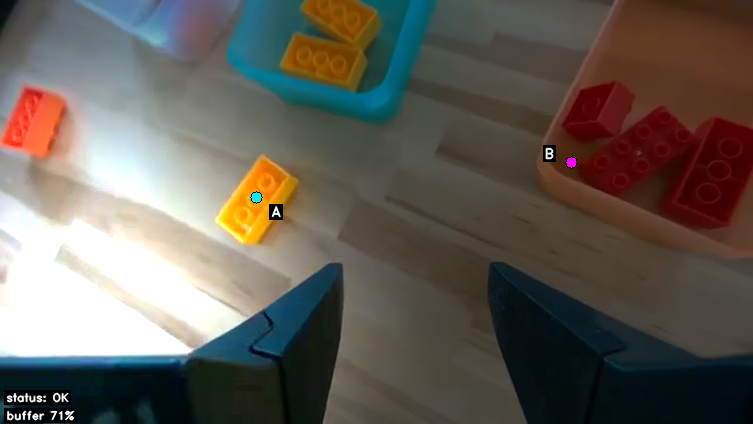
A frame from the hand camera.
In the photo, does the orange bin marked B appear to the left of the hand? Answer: No.
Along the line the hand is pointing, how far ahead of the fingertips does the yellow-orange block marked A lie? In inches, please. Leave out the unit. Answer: 7.7
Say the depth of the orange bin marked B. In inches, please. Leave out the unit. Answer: 11.0
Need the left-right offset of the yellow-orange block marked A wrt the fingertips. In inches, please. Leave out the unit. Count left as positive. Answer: 4.5
